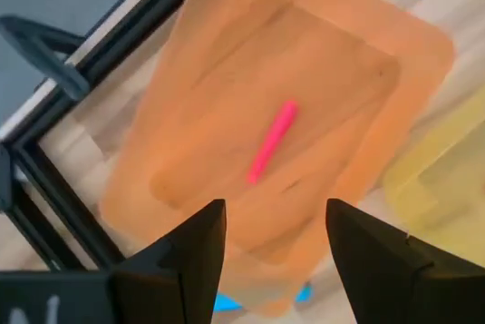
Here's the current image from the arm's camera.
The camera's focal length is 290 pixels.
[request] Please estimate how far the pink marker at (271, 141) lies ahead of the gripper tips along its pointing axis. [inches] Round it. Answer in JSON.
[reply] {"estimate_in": 7}
